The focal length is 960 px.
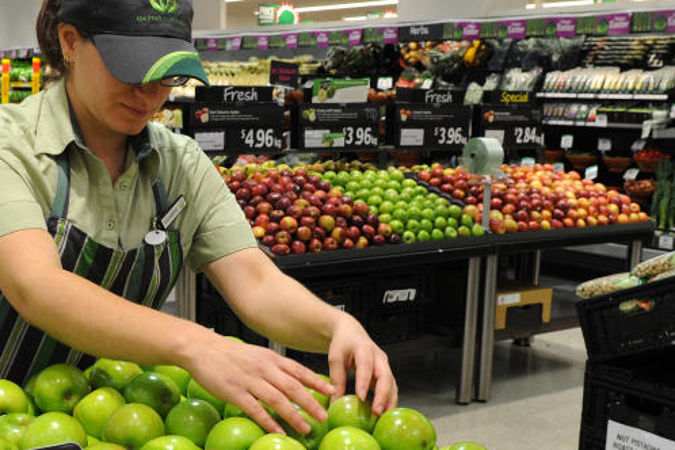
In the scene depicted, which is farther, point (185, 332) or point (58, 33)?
point (58, 33)

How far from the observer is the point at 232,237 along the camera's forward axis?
215 cm

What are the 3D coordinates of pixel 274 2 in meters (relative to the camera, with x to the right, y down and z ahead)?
(-1.59, -5.49, 24.08)

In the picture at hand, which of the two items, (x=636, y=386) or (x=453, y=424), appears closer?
(x=636, y=386)

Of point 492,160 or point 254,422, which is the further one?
point 492,160

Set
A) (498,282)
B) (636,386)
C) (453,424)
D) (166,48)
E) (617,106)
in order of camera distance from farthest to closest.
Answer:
(617,106)
(498,282)
(453,424)
(636,386)
(166,48)

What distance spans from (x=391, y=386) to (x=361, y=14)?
25.7 meters

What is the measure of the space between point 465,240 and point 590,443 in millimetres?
2136

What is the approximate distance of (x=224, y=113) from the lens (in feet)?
17.9

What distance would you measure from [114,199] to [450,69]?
24.7 feet

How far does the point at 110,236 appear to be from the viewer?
203cm

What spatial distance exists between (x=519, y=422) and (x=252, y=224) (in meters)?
1.74

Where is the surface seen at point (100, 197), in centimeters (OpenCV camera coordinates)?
(-50, -6, 201)

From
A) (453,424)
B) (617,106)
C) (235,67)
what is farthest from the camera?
(235,67)

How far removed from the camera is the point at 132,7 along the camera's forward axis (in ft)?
5.65

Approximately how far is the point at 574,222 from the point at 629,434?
3.00 meters

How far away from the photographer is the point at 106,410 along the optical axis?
150 cm

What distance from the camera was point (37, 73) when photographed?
8.52 m

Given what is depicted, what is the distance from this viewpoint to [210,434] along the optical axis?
142 cm

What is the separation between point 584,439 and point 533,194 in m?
2.89

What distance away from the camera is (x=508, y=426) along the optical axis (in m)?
5.02

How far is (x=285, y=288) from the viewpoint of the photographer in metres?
2.00

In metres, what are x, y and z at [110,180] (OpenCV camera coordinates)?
(-0.49, -0.10, 2.03)
